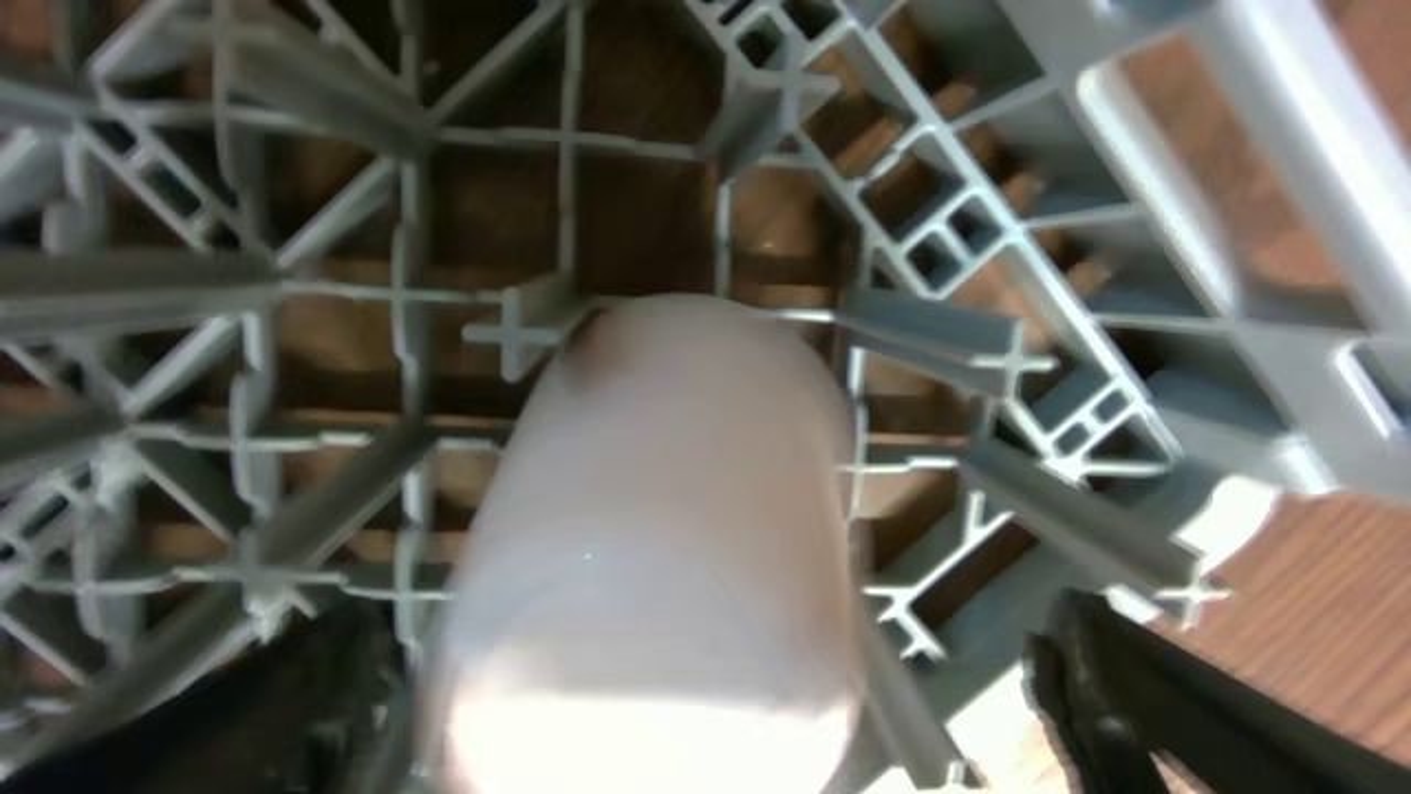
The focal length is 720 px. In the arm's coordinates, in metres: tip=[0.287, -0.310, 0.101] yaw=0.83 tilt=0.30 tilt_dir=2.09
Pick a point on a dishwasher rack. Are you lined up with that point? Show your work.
Dishwasher rack: pixel (263, 263)
Going straight down, the gripper lands at: (697, 656)
Offset right in the picture ≈ -0.095 m
Offset up in the picture ≈ 0.054 m
Picture right, in the arm's axes = (cos(yaw), sin(yaw)) = (cos(0.83), sin(0.83)) = (0.675, 0.738)
Picture up, in the arm's axes = (-sin(yaw), cos(yaw)) = (-0.738, 0.675)
Move = offset right × picture right + offset up × picture up = -0.095 × (0.675, 0.738) + 0.054 × (-0.738, 0.675) = (-0.104, -0.034) m
New position = tip + move = (0.287, -0.310) + (-0.104, -0.034) = (0.183, -0.344) m
Length of the move = √((-0.104)² + (-0.034)²) = 0.109 m
Lined up (within 0.02 m)? 0.109 ≥ 0.02, so no
